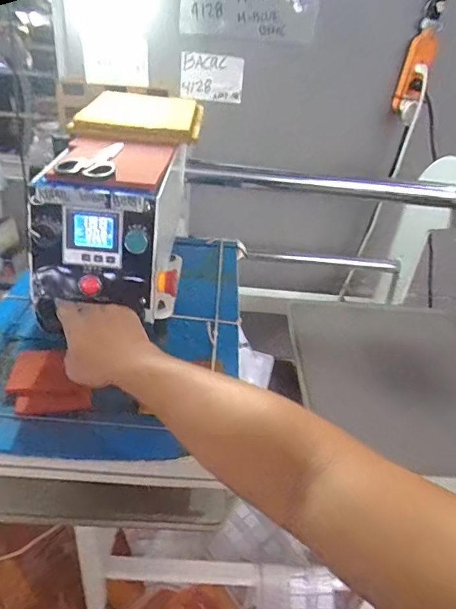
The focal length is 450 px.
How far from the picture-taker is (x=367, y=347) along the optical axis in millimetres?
1034

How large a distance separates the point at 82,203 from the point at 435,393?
0.718 meters

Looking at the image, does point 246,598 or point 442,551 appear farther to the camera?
point 246,598

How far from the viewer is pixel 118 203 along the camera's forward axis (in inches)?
21.29

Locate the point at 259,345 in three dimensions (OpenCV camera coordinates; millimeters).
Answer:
(87, 111, 1228)

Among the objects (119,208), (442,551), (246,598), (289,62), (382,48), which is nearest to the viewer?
(442,551)

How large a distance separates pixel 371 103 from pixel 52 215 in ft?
3.516

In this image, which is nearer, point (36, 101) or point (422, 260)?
point (422, 260)

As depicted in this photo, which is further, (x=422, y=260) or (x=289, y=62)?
(x=289, y=62)

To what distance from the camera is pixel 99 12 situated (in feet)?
3.418

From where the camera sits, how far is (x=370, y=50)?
121.3cm

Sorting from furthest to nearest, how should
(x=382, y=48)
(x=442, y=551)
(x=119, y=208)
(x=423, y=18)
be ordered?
(x=382, y=48) → (x=423, y=18) → (x=119, y=208) → (x=442, y=551)

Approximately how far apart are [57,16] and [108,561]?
1412 mm

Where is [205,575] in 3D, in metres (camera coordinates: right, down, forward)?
(-0.065, 0.800, 1.327)

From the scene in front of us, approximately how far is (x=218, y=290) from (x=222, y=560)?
94.9 centimetres

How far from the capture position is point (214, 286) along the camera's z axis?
2.827 feet

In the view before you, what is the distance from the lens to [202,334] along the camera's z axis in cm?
72.3

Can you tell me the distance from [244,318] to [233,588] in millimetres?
795

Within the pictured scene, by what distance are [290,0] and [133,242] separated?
0.820m

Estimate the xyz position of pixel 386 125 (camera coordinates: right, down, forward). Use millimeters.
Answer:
(437, -496, 1240)

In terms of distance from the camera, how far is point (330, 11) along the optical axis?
51.76 inches

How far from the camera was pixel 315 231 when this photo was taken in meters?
1.447

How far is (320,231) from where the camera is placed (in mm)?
1430
